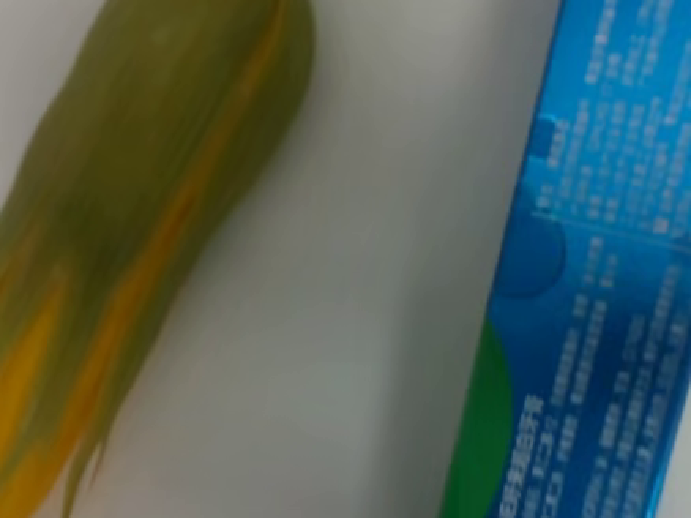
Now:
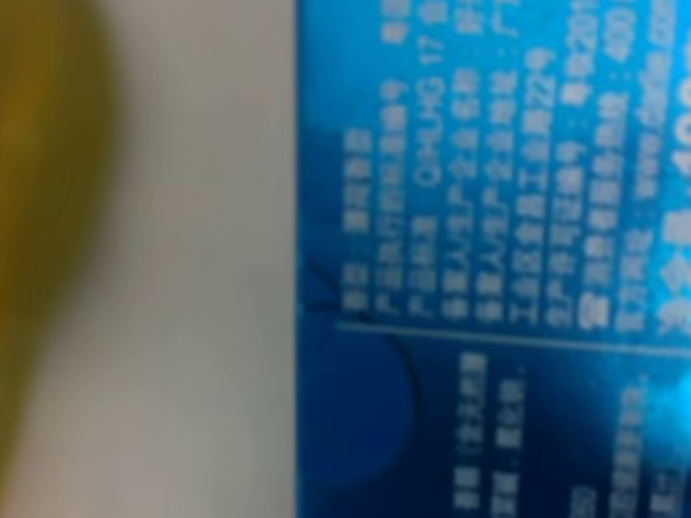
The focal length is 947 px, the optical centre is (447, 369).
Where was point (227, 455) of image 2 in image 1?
[321, 352]
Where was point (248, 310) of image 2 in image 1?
[357, 237]
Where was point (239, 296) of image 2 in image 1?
[351, 225]
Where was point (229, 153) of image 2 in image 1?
[363, 112]
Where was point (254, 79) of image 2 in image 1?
[393, 57]
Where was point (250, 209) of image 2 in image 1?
[372, 158]
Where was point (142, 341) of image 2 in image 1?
[268, 252]
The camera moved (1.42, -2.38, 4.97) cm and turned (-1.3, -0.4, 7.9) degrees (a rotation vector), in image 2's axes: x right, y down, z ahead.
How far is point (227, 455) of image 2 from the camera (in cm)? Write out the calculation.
Match in image 1: (321, 352)
Lens distortion: small
Without the rotation = (321, 352) rotated by (1.3, 0.4, -7.9) degrees = (325, 348)
Parallax in y = 348 - 455 = -107 px
Pixels from centre = 348 - 369 = -21 px
Depth = (focal length * move down - pixels from centre * move ahead) / parallax = (947 * (-2.38) - (-21) * 4.97) / (-107) = (-2253.86 - (-104.37)) / (-107) = -2149.49 / (-107) = 20.1 cm
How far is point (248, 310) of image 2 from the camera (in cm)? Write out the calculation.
Match in image 1: (357, 237)
Lens distortion: small
Without the rotation = (357, 237) rotated by (1.3, 0.4, -7.9) degrees = (345, 228)
Parallax in x = 345 - 248 = 97 px
Pixels from centre = 345 - 447 = -102 px
Depth = (focal length * move right - pixels from centre * move ahead) / parallax = (947 * 1.42 - (-102) * 4.97) / 97 = (1344.74 - (-506.94)) / 97 = 1851.68 / 97 = 19.1 cm
